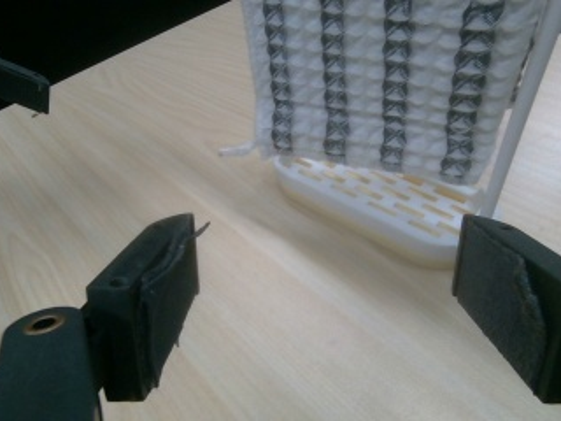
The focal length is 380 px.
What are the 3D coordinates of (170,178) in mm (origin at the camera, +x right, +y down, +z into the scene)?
(-96, -28, 337)

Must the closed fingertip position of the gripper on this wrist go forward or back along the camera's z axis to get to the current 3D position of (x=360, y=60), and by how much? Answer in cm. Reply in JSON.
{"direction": "forward", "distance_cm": 7.6}

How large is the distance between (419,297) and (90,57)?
102.0cm

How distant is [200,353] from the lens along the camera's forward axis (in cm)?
22.2

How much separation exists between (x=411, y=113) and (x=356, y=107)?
0.030 meters

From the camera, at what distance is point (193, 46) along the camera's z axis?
20.38 inches

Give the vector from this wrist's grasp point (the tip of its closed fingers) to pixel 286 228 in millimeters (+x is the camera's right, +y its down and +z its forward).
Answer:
(-7, 7, 164)

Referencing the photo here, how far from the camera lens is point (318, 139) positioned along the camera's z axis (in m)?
0.227

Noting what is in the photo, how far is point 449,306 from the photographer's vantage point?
0.715 feet

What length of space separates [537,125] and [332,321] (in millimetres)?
242

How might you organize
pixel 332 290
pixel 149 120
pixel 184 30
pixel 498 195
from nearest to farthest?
pixel 498 195, pixel 332 290, pixel 149 120, pixel 184 30

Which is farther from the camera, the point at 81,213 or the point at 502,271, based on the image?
the point at 81,213

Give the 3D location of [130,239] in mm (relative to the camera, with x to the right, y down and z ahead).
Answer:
(-114, 22, 294)

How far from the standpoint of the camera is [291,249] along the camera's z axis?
0.263m

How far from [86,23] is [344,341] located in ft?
3.293

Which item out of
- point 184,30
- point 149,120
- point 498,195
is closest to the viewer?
point 498,195

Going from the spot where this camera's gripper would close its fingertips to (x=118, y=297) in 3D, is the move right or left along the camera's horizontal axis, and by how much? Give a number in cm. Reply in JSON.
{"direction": "left", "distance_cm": 3.9}

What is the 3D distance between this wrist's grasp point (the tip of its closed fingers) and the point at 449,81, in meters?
0.109

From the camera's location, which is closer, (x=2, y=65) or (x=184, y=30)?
(x=2, y=65)

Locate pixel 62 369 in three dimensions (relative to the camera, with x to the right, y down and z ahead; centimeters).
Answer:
(-3.0, 2.2, 5.3)

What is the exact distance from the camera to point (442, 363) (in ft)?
0.649

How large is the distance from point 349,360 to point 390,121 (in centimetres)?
13.1

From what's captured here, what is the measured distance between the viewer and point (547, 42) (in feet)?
0.480

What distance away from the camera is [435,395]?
0.618 ft

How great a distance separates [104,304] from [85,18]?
3.457 ft

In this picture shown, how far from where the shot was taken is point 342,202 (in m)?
0.252
